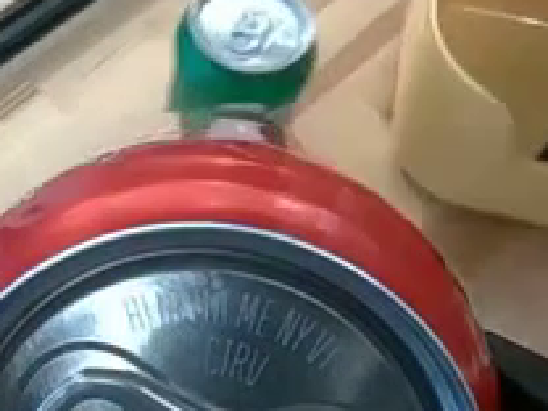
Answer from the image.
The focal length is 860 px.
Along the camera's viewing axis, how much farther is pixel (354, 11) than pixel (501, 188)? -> around 10.6 centimetres
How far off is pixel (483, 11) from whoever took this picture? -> around 52.3 centimetres
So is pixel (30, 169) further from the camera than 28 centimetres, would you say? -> yes
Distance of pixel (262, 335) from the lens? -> around 7.5 centimetres
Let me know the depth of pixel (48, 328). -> around 7.4 centimetres
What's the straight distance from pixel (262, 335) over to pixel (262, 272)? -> around 0.6 centimetres
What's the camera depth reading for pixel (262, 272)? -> around 7.4 centimetres
